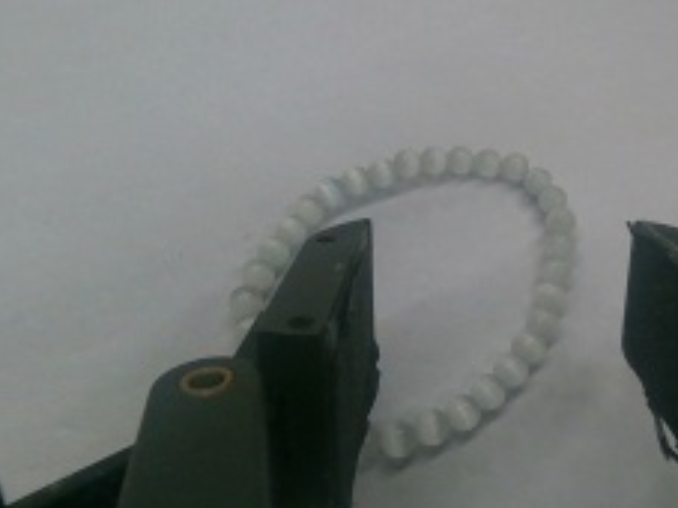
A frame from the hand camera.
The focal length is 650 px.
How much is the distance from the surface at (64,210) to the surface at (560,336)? 10.0 centimeters
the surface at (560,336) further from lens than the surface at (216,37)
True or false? false
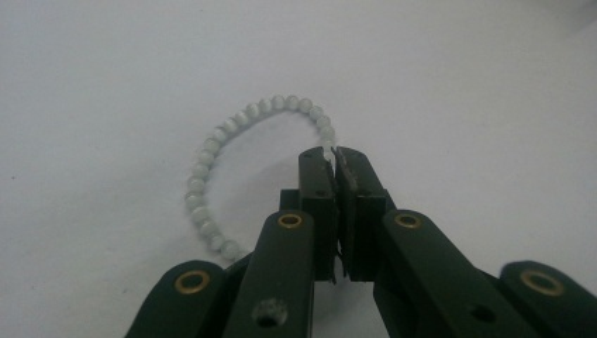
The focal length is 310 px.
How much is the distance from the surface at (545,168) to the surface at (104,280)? 16.5 centimeters
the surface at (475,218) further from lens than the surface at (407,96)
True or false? false
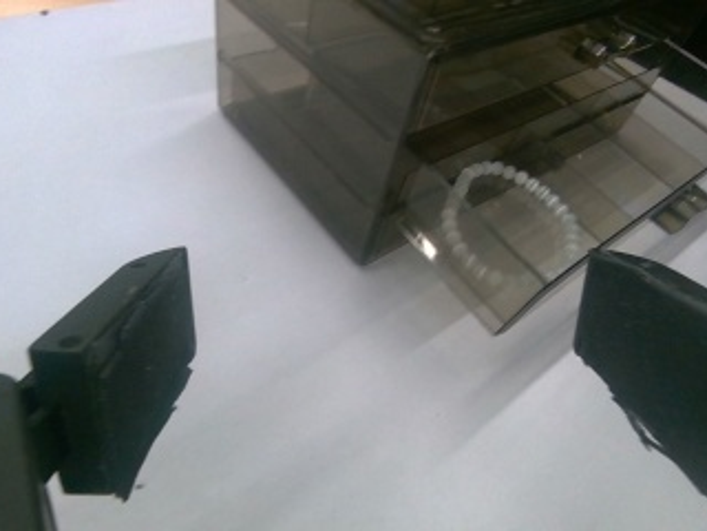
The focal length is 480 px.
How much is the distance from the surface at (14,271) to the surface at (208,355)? 8.7 centimeters
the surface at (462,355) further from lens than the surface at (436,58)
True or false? true
